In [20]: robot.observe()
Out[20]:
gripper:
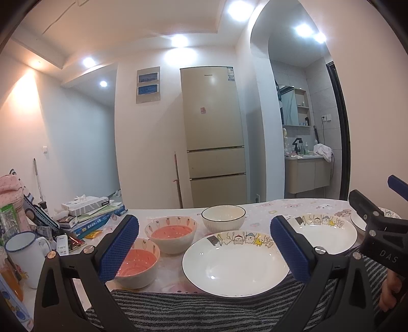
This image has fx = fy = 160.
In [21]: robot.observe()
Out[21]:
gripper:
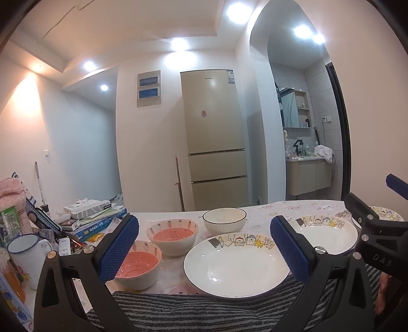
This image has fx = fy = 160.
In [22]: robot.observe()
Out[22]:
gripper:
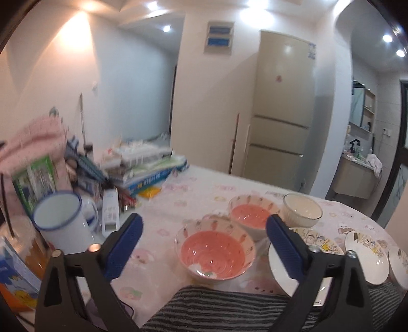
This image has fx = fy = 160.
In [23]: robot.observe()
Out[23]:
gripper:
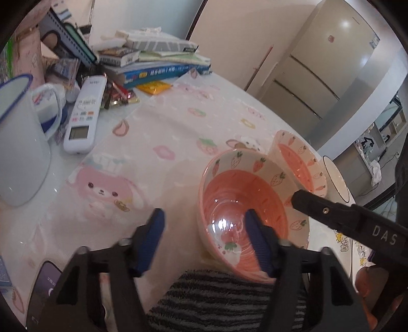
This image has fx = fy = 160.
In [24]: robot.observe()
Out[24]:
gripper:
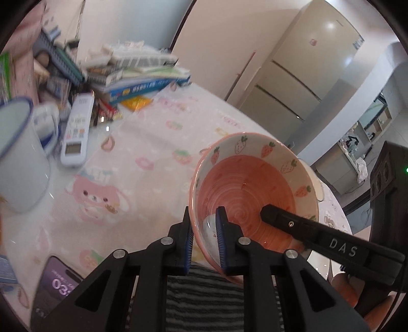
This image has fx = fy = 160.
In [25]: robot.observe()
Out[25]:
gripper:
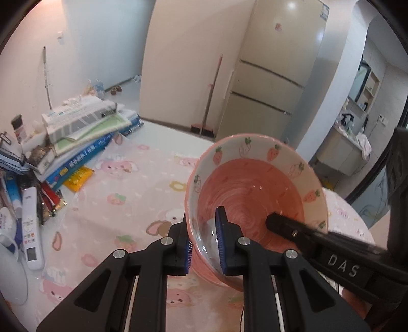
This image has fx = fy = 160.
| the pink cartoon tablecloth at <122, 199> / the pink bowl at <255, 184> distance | 0.207 metres |
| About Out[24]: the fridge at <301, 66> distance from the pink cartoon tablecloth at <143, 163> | 1.240 metres |
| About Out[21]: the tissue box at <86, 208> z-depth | 0.455 metres |
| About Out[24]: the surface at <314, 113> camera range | 1.326 metres |
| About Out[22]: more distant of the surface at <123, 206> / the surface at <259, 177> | The surface at <259, 177> |
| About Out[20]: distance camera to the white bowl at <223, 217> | 0.441 metres |
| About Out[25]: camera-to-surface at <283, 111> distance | 1.013 metres |
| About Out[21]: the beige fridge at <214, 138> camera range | 1.370 metres |
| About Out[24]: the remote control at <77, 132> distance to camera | 0.165 metres |
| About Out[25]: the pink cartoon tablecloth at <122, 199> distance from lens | 0.234 metres |
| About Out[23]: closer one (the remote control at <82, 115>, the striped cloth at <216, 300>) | The striped cloth |
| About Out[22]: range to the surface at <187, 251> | 0.236 metres |
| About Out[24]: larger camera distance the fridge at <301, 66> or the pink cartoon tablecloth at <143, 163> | The fridge |
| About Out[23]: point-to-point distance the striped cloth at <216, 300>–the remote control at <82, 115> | 0.234 metres |
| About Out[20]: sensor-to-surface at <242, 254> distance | 0.299 metres |
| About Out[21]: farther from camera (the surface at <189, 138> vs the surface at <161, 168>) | The surface at <161, 168> |
